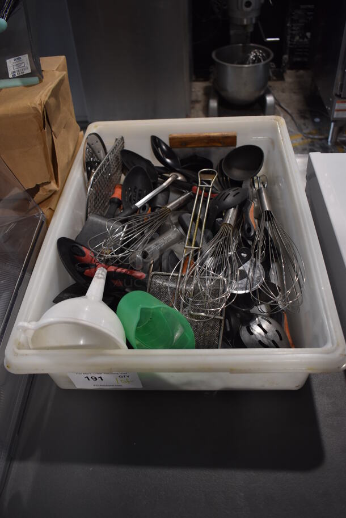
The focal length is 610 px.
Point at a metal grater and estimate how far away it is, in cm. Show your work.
Location: (105, 180)
Edge pixels: (87, 217), (121, 137)
Size in the image = √((121 - 87)² + (217 - 137)²) = 87 px
Real size ≈ 16.8 cm
Depth = focal length × real size / size in the image = 610 × 16.8 / 87 = 117.8 cm
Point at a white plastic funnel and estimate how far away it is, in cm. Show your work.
Location: (78, 322)
Edge pixels: (26, 335), (115, 314)
Size in the image = √((115 - 26)² + (335 - 314)²) = 91 px
Real size ≈ 12.7 cm
Depth = focal length × real size / size in the image = 610 × 12.7 / 91 = 85.1 cm
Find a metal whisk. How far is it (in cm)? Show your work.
Location: (275, 260)
Edge pixels: (257, 177), (285, 310)
Size in the image = √((285 - 257)² + (310 - 177)²) = 136 px
Real size ≈ 23.1 cm
Depth = focal length × real size / size in the image = 610 × 23.1 / 136 = 103.6 cm
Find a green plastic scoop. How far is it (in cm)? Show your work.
Location: (153, 323)
Edge pixels: (118, 304), (194, 345)
Size in the image = √((194 - 118)² + (345 - 304)²) = 86 px
Real size ≈ 12.7 cm
Depth = focal length × real size / size in the image = 610 × 12.7 / 86 = 90.1 cm
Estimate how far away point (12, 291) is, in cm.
96.6
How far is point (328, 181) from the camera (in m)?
1.053
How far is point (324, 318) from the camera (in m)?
0.855
